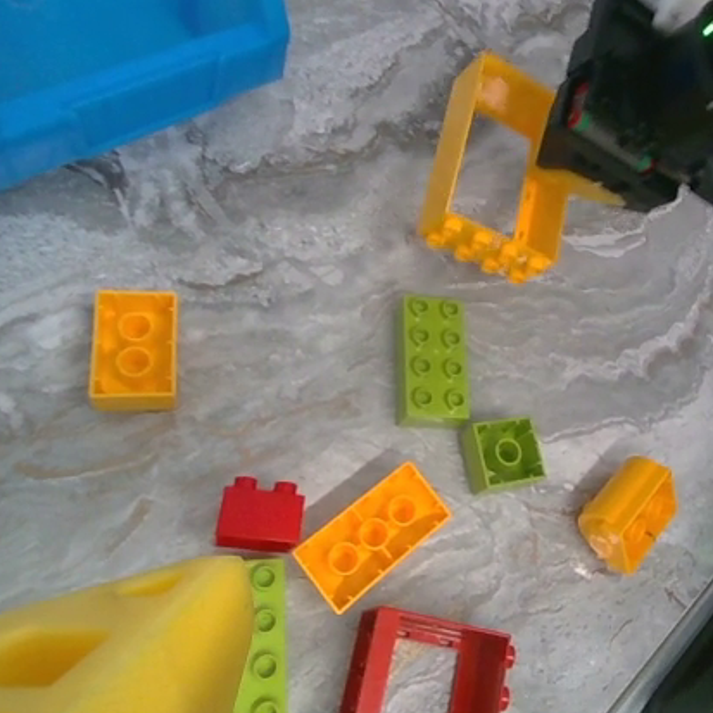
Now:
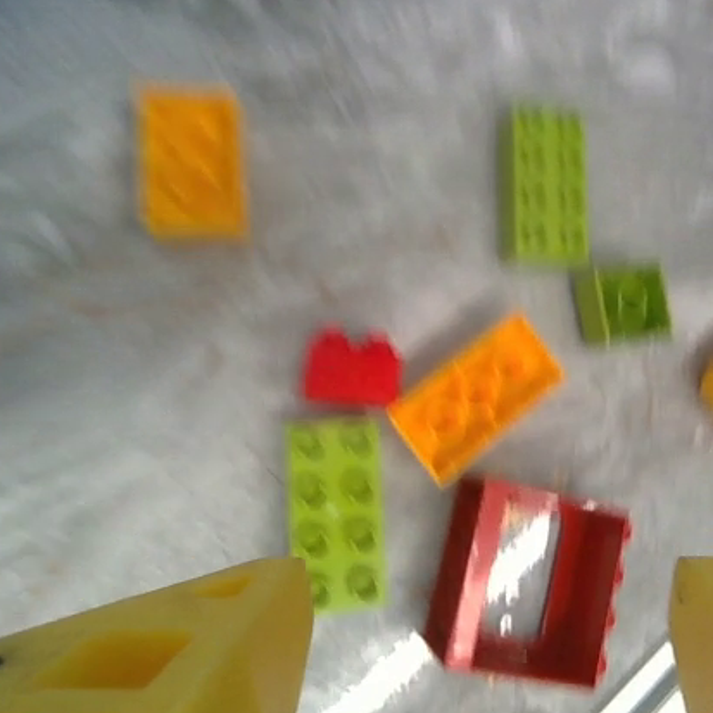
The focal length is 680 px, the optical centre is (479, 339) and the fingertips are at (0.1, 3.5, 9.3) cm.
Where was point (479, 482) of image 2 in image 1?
[374, 610]
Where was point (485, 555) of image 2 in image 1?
[381, 680]
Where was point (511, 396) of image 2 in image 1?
[405, 533]
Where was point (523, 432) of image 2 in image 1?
[417, 568]
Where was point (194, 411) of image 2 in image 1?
[118, 558]
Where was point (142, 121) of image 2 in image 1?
[95, 314]
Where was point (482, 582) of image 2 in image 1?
[379, 708]
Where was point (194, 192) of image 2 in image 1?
[134, 368]
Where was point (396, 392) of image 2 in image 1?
[300, 534]
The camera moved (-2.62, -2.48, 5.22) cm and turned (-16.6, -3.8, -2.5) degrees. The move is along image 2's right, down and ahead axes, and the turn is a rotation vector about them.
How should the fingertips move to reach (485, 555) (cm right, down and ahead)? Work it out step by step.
In image 1: (381, 680)
Lens distortion: small
With the camera's turn undone = (381, 680) rotated by (16.6, 3.8, 2.5) degrees = (425, 455)
Parallax in y = 455 - 555 = -100 px
Pixels from centre = 455 - 339 = 116 px
Depth = (focal length * move down - pixels from centre * move ahead) / parallax = (680 * (-2.48) - 116 * 5.22) / (-100) = (-1686.4 - 605.52) / (-100) = -2291.92 / (-100) = 22.9 cm
Right of the camera = (x - centre x) * depth / focal length = (485 - 479) * 22.9 / 680 = 0.2 cm
Down from the camera = (y - centre y) * depth / focal length = (555 - 339) * 22.9 / 680 = 7.3 cm
Offset = (right, down, depth) - fingertips = (0.2, 7.3, 22.9) - (0.1, 3.5, 9.3) = (0.1, 3.8, 13.6) cm
If I closed now, would that point be between the fingertips? no
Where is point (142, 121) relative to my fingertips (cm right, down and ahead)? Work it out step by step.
In image 1: (95, 314)
Lens distortion: small, but the point shifts too little to triangulate reliably
Depth by eye ≈ 22.4 cm
Right of the camera ≈ -11.2 cm
Down from the camera ≈ -7.3 cm
Offset = (right, down, depth) - fingertips = (-11.2, -7.3, 22.4) - (0.1, 3.5, 9.3) = (-11.3, -10.8, 13.1) cm
If I closed now, would that point be between the fingertips? no
